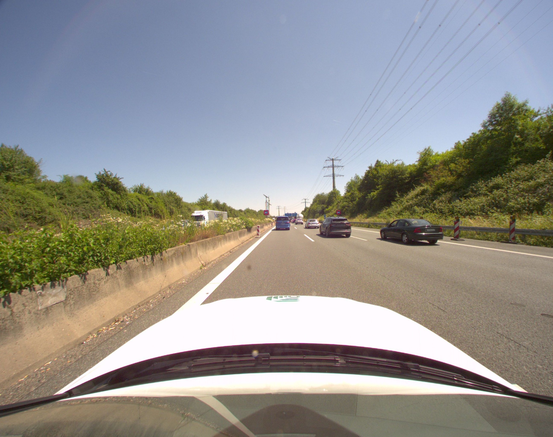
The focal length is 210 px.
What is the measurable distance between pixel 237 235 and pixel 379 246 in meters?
7.90

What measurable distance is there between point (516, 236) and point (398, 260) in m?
10.2

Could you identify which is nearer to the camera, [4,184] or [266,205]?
[4,184]

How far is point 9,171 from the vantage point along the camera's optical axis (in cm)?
2310

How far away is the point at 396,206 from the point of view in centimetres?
3187

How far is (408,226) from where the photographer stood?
11.5 meters

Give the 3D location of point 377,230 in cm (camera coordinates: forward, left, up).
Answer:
(2281, -1066, -148)

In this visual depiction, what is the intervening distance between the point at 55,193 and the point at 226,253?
30426 millimetres

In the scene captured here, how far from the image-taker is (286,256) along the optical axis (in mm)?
8234

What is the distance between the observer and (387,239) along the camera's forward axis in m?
13.7

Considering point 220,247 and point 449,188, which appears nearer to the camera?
point 220,247

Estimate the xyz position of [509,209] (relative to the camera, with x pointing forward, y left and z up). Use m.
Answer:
(15.23, -16.88, 0.58)

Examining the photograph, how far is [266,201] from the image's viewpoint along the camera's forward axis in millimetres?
48356

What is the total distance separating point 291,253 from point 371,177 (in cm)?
4473

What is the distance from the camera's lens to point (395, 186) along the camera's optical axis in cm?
3829

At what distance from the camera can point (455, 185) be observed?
24217 millimetres

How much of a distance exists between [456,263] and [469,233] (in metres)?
10.5

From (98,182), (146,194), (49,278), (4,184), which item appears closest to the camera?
(49,278)

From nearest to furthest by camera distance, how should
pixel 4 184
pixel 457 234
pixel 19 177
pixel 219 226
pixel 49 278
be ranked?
pixel 49 278 → pixel 219 226 → pixel 457 234 → pixel 4 184 → pixel 19 177

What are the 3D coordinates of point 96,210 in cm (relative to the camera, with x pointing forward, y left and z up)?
(2970, 2636, 101)

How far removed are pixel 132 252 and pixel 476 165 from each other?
31.1m

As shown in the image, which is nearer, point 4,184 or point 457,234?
point 457,234

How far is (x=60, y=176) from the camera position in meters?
29.3
